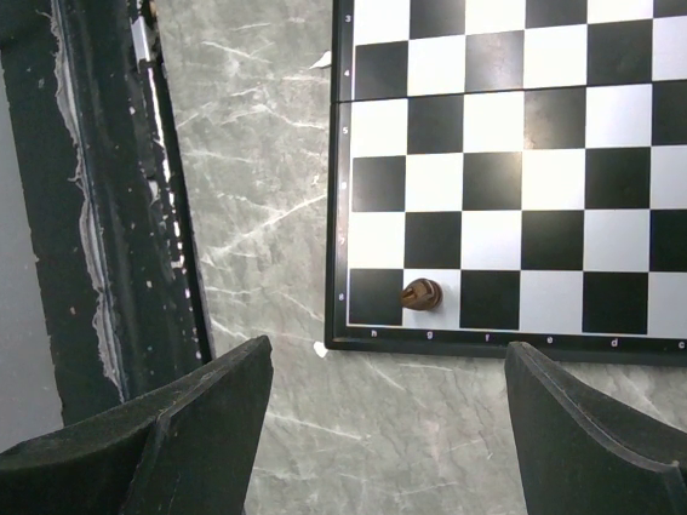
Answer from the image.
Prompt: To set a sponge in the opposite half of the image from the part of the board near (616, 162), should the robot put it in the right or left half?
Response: left

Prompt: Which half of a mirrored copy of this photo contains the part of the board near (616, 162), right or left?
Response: left

